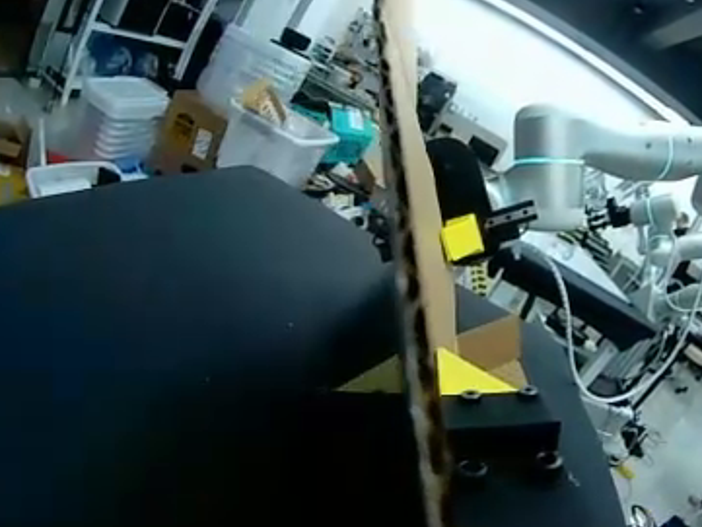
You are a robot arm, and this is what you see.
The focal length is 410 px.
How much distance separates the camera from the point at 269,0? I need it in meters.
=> Roughly 3.448 meters from the viewpoint.
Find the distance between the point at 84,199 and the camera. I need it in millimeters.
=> It's about 386 millimeters away.
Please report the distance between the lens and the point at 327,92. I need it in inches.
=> Maybe 175.2 inches.
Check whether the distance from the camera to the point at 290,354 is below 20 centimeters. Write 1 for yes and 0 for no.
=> 0
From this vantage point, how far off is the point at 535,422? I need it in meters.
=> That's 0.071 meters.
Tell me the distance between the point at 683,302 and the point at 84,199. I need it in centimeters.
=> Roughly 205.7 centimeters.
